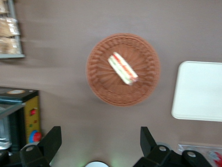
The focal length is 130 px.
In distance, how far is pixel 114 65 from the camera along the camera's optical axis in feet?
1.716

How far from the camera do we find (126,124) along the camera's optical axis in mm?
654

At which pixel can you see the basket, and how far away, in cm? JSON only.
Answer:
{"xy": [104, 94], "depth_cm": 58.9}

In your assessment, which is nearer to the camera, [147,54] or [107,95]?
[147,54]

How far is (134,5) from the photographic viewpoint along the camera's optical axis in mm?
537

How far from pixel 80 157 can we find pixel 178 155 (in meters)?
0.718

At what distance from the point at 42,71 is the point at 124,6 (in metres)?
0.451

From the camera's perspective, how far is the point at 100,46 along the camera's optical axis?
0.525 metres

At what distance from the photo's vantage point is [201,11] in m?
0.534

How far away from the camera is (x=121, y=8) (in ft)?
1.774

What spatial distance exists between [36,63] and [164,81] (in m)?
0.580

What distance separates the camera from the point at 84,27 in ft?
1.840

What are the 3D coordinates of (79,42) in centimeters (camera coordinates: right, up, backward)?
(-14.2, 18.4, -57.5)

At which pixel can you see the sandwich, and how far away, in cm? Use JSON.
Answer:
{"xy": [123, 68], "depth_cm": 49.9}

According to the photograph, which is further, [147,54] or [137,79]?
[137,79]

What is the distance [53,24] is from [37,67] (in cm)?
20.3

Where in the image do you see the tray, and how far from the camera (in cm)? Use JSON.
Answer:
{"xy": [199, 92], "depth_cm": 60.3}

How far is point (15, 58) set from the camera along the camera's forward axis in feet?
1.965

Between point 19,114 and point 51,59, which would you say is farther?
point 51,59

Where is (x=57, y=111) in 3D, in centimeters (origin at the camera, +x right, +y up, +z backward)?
(-26.3, -12.7, -65.0)
